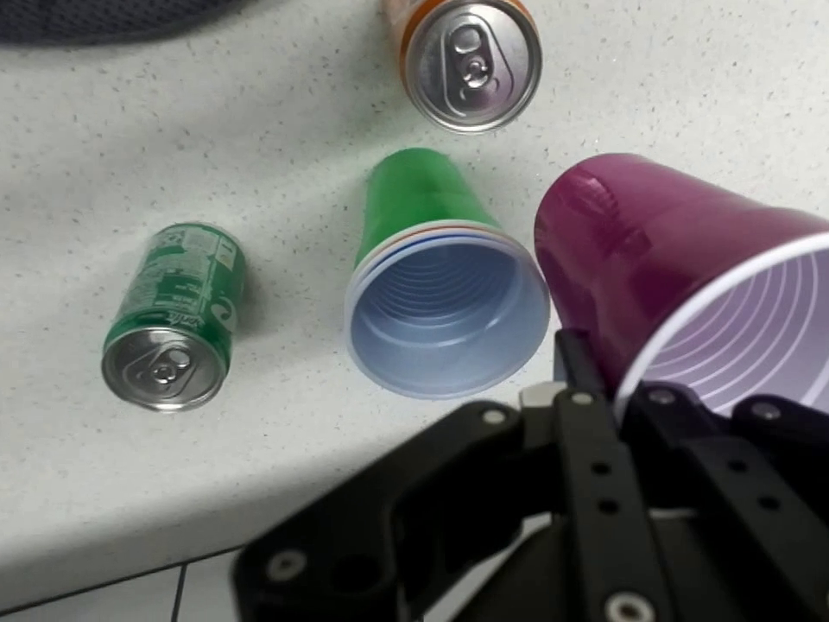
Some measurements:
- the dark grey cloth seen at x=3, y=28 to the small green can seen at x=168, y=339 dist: 5.6 inches
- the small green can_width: 2.1 inches
